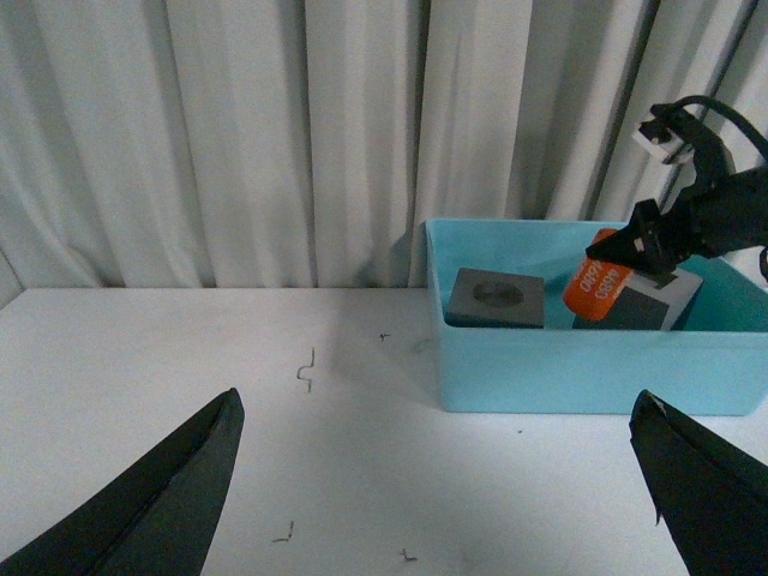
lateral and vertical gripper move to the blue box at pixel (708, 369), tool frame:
Right by 0.27 m and down by 0.19 m.
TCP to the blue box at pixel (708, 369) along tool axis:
0.25 m.
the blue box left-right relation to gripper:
Right.
